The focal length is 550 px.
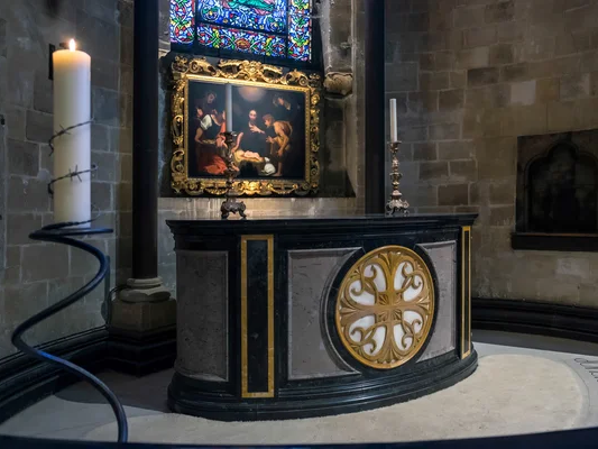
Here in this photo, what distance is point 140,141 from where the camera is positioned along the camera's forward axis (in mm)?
4702

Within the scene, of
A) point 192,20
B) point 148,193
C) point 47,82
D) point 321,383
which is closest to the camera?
point 321,383

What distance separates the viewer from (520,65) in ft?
19.2

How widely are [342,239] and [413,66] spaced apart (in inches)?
149

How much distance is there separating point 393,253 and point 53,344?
252 cm

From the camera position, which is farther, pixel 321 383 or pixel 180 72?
pixel 180 72

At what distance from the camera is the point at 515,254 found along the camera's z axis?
19.3 ft

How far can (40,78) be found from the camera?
3.90 metres

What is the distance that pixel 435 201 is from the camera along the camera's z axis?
6.28 meters

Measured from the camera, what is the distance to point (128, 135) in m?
4.81

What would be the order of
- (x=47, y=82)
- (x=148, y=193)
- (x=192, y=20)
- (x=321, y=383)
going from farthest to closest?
(x=192, y=20) → (x=148, y=193) → (x=47, y=82) → (x=321, y=383)

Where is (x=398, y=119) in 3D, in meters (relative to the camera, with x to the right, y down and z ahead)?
(1.16, -1.22, 6.42)

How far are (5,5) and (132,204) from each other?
1.78m

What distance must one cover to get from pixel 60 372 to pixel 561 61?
5.40 metres

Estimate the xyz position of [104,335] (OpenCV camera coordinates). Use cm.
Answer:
(-157, 89, 449)

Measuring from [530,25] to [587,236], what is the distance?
229 cm

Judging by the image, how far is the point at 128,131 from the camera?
4.81m

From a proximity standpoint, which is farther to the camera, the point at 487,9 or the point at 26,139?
the point at 487,9

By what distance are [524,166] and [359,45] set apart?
223 centimetres

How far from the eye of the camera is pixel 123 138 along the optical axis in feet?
15.7

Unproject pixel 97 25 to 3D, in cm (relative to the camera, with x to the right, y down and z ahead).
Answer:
(-164, -162, 452)

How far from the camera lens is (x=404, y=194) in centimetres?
638

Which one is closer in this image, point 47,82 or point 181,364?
point 181,364
